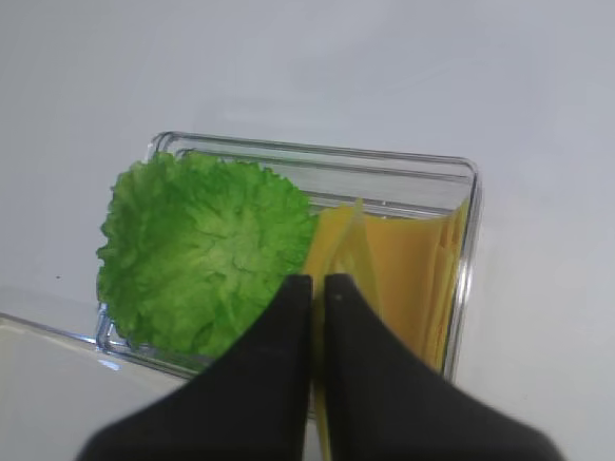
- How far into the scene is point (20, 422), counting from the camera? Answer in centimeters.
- 38.8 cm
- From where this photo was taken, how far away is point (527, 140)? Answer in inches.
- 11.8 in
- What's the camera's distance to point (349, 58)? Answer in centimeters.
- 36.0 cm
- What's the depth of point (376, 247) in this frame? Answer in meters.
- 0.281 m
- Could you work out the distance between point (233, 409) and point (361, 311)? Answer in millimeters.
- 40 mm
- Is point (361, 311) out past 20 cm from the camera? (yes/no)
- no
